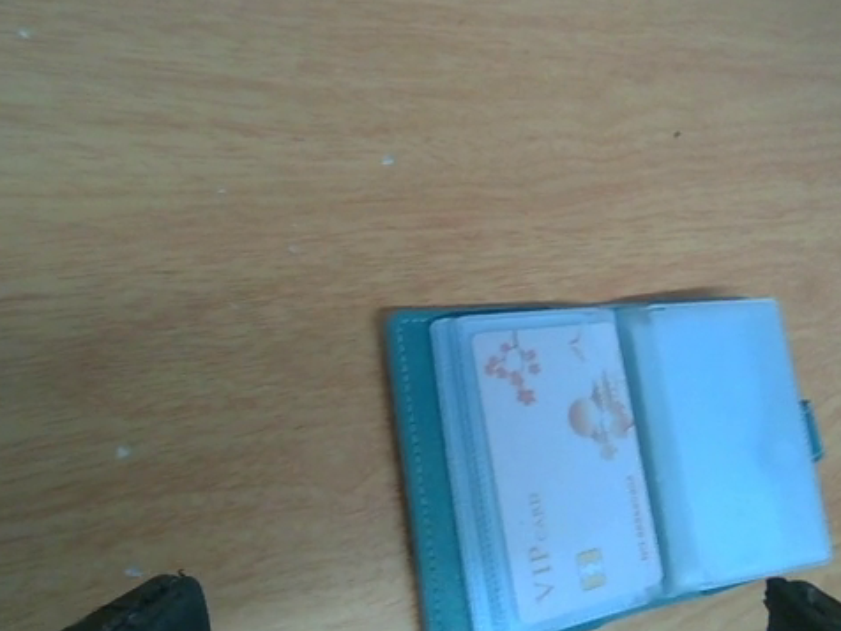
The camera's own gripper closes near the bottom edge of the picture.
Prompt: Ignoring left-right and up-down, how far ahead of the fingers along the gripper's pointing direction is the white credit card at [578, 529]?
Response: 9.7 centimeters

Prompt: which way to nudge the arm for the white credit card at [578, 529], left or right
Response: right

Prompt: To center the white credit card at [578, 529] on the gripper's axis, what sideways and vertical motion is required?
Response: right 2.9 centimeters, then down 6.1 centimeters

